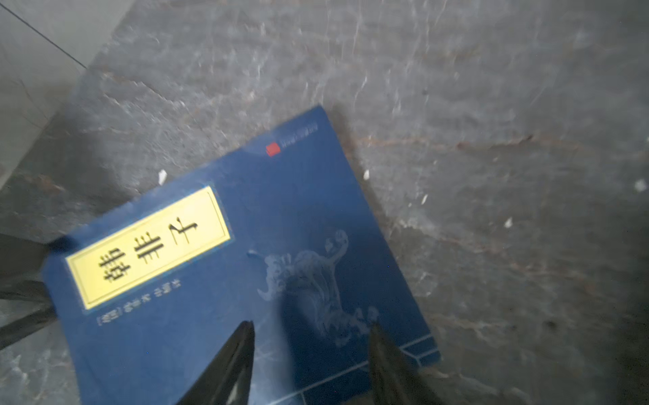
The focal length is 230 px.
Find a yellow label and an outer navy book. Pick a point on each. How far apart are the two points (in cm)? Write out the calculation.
Yellow label: pixel (179, 232), depth ≈ 12.9 cm
Outer navy book: pixel (255, 241), depth ≈ 12.1 cm
Gap in the image plane ≈ 4.5 cm
Depth gap = 12.9 - 12.1 = 0.8 cm
Straight-line distance = √(gap in the image plane² + depth gap²) = √(4.5² + 0.8²) = 4.6 cm
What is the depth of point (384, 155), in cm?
13.6
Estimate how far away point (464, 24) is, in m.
0.147
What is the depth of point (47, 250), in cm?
14.5
